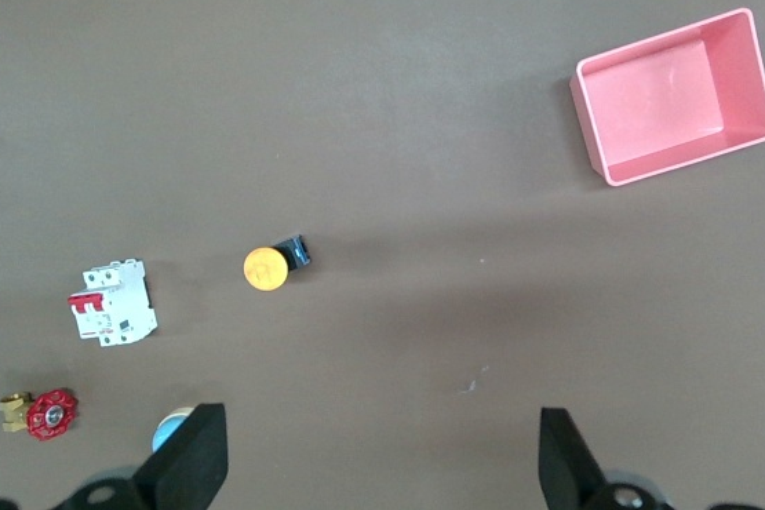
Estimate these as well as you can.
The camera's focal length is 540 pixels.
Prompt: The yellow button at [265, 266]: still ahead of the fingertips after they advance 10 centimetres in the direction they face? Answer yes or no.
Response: Yes

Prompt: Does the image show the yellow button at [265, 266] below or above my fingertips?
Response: Above

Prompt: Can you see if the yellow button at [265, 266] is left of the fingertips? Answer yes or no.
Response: Yes

